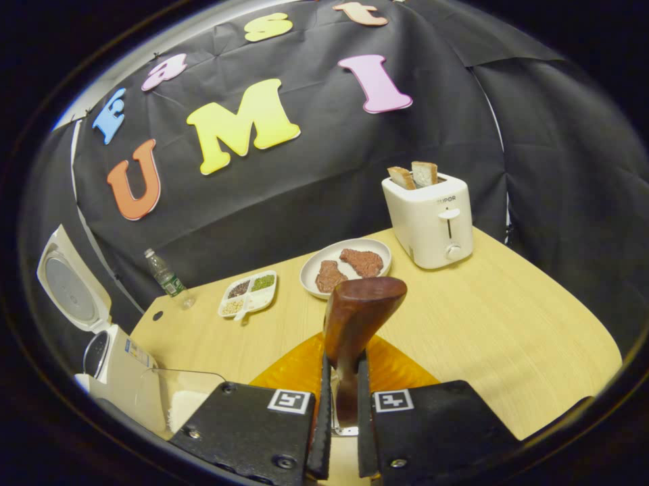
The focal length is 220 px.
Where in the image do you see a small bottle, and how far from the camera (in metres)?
(166, 275), 0.498 metres

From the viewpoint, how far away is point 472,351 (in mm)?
190

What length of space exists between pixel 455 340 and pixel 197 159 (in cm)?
84.4

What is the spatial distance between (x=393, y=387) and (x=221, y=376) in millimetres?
360

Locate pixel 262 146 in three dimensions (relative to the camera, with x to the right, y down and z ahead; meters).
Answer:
(-0.196, -0.336, 0.593)

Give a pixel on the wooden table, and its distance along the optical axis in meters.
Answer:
[503,325], 0.197 meters

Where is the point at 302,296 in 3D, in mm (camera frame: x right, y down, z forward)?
(-47, 126, 438)

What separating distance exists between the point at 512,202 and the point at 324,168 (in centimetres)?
78.4

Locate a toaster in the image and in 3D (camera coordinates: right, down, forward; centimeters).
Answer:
(432, 216), at (16.6, -4.8, 30.6)

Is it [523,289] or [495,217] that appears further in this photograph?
[495,217]

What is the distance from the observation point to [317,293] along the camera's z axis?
39.4 cm

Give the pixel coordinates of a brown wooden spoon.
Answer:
(359, 306)

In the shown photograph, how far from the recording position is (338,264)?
19.27 inches

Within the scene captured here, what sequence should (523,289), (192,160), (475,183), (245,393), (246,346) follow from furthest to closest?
(475,183) → (192,160) → (246,346) → (523,289) → (245,393)

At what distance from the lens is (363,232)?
27.50 inches

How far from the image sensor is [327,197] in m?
0.654

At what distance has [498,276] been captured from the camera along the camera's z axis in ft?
0.900

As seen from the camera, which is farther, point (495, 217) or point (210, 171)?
point (495, 217)

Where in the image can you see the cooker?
(111, 358)

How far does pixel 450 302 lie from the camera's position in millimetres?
280

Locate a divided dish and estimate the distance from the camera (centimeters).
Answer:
[249, 292], 50.2 centimeters

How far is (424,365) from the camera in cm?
20.6

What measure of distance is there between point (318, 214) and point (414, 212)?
39.2 cm
